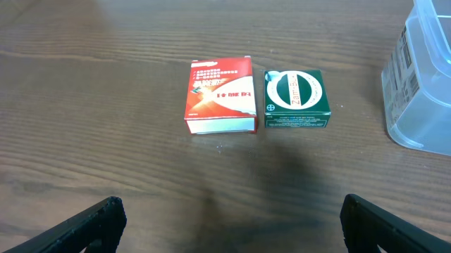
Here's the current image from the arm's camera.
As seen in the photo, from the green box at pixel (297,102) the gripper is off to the left.
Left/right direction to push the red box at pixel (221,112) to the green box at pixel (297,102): right.
